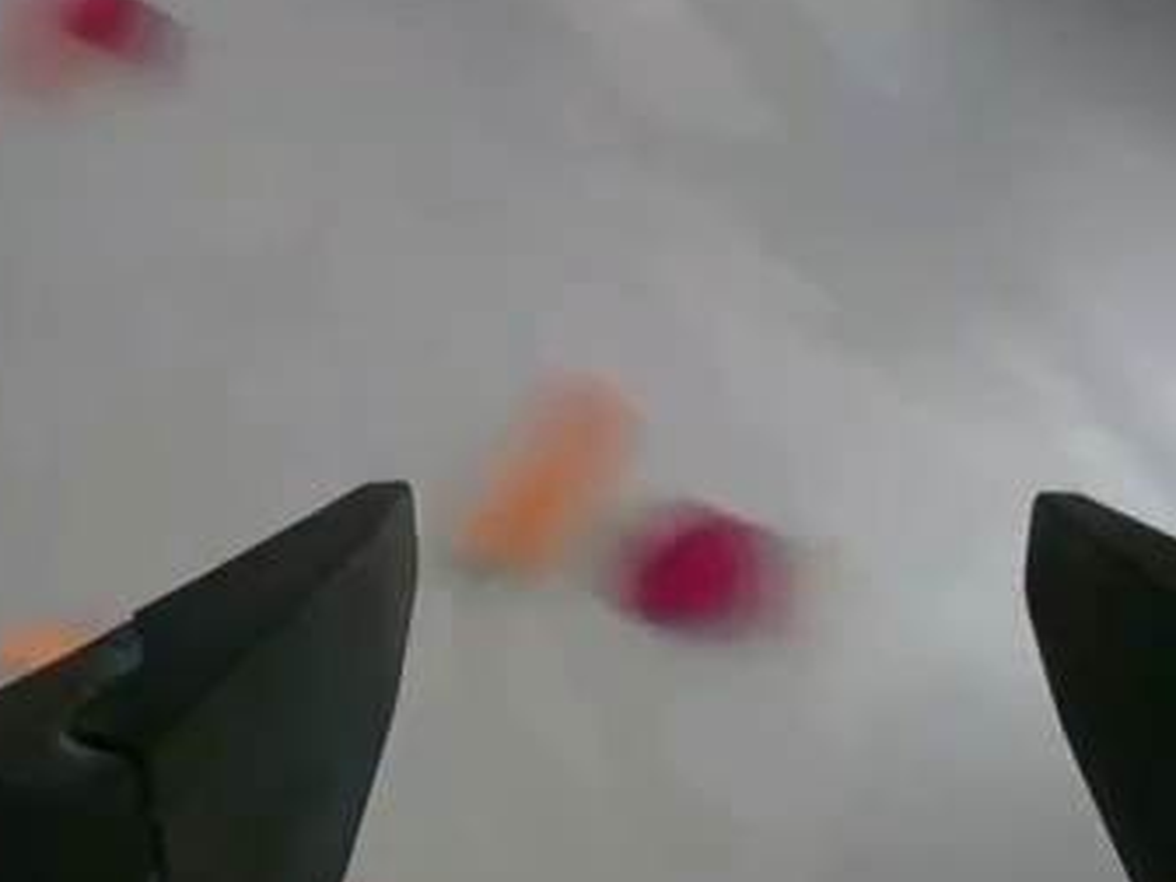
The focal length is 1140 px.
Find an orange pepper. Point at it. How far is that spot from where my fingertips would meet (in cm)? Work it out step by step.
Where the fingertips would meet: pixel (731, 525), depth: about 10.9 cm
Orange pepper: pixel (544, 474), depth: about 30.2 cm
Ahead = object depth - fingertip depth = 30.2 - 10.9 = 19.3 cm
Right of the fingertips: about -3.1 cm
Down from the fingertips: about 1.9 cm
Straight-line distance = sqrt(ahead^2 + right^2 + down^2) = sqrt(19.3^2 + (-3.1)^2 + 1.9^2) = 19.6 cm
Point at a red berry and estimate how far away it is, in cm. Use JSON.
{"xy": [694, 568], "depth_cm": 25.6}
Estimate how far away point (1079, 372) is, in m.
0.264
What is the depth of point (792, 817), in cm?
25.3
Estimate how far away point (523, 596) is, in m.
0.293
